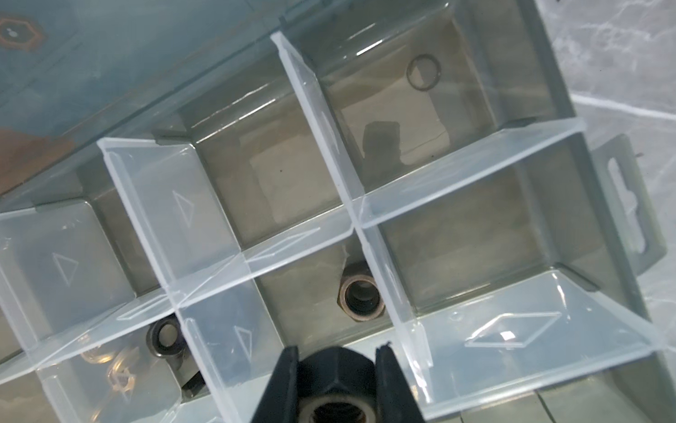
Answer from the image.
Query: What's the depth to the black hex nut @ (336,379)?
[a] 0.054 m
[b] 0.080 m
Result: [b] 0.080 m
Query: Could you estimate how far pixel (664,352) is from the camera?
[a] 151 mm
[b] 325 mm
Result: [a] 151 mm
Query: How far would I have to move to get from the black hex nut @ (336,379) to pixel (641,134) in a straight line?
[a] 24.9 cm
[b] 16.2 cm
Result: [b] 16.2 cm
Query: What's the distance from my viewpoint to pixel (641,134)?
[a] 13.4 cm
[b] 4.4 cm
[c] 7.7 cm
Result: [a] 13.4 cm
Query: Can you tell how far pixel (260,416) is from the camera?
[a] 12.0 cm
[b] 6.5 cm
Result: [b] 6.5 cm
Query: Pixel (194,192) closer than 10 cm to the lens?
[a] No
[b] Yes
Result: [a] No
